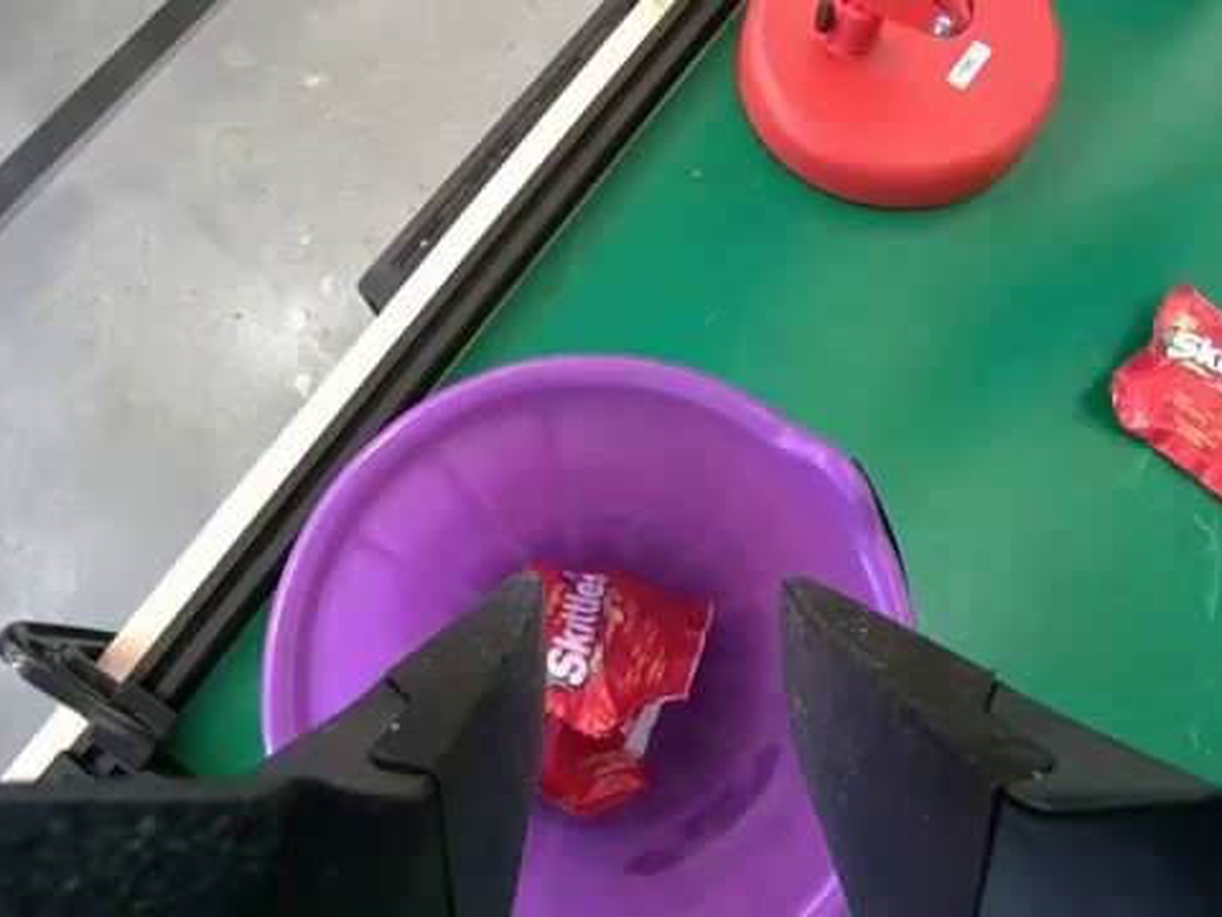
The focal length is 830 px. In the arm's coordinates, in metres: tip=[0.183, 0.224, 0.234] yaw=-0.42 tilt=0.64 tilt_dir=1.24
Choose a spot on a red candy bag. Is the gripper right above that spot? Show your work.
Red candy bag: at (1220, 398)
Spot straight below the gripper: (656, 671)
Offset right in the image ≈ 0.244 m
Offset up in the image ≈ 0.113 m
Image right, in the arm's axes = (cos(yaw), sin(yaw)) = (cos(-0.42), sin(-0.42)) = (0.913, -0.408)
Image up, in the arm's axes = (-sin(yaw), cos(yaw)) = (0.408, 0.913)
Move = offset right × image right + offset up × image up = 0.244 × (0.913, -0.408) + 0.113 × (0.408, 0.913) = (0.269, 0.004) m
Goal = tip + move = (0.183, 0.224) + (0.269, 0.004) = (0.452, 0.228) m
Length of the move = √(0.269² + 0.004²) = 0.269 m
Lined up (within 0.02 m)? 0.269 ≥ 0.02, so no
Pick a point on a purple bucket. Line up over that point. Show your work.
Purple bucket: at (586, 459)
Spot straight below the gripper: (656, 671)
Offset right in the image ≈ -0.021 m
Offset up in the image ≈ 0.065 m
Image right, in the arm's axes = (cos(yaw), sin(yaw)) = (cos(-0.42), sin(-0.42)) = (0.913, -0.408)
Image up, in the arm's axes = (-sin(yaw), cos(yaw)) = (0.408, 0.913)
Move = offset right × image right + offset up × image up = -0.021 × (0.913, -0.408) + 0.065 × (0.408, 0.913) = (0.007, 0.068) m
Goal = tip + move = (0.183, 0.224) + (0.007, 0.068) = (0.190, 0.292) m
Length of the move = √(0.007² + 0.068²) = 0.068 m
Lined up to begin with (within 0.02 m)? 0.068 ≥ 0.02, so no
